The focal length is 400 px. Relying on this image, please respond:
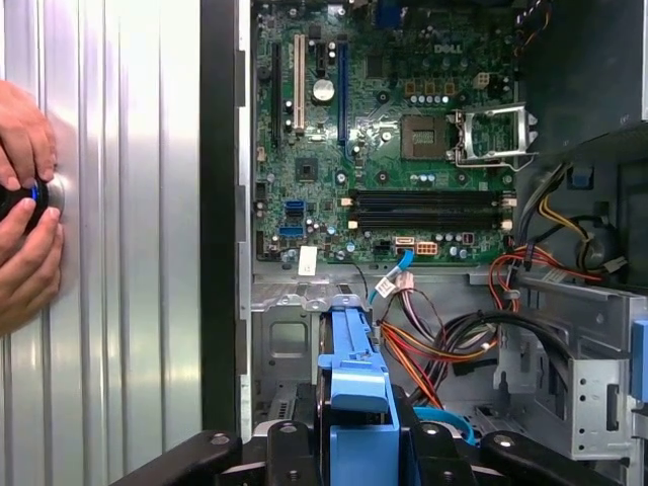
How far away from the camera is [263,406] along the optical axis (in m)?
0.389

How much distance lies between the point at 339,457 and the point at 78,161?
0.396m

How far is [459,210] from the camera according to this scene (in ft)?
1.230

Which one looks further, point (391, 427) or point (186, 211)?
point (186, 211)

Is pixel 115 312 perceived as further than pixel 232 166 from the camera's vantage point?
Yes

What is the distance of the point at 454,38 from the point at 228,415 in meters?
0.372

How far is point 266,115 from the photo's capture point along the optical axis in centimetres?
37.4

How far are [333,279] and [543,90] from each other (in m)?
0.248

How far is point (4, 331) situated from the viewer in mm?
379

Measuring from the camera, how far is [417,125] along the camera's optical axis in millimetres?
375

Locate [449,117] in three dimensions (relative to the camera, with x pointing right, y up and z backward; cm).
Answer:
(11.8, 12.3, -37.5)

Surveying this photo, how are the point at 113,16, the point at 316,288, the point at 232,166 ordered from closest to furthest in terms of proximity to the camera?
the point at 232,166, the point at 316,288, the point at 113,16

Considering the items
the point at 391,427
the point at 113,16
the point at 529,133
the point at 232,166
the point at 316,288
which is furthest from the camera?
the point at 113,16

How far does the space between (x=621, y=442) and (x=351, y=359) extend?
0.694 ft

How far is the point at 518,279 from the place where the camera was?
0.359 metres

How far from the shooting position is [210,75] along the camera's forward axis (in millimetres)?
219

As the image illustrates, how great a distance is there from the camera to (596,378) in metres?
0.237

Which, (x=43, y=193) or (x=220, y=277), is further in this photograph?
(x=43, y=193)

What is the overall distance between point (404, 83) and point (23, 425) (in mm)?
501

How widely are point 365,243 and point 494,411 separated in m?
0.213

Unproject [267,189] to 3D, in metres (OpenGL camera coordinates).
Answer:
(-0.052, 0.054, -0.372)

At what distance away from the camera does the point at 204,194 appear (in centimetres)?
22.1

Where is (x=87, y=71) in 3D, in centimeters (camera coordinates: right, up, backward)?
(-23.1, 17.3, -38.7)
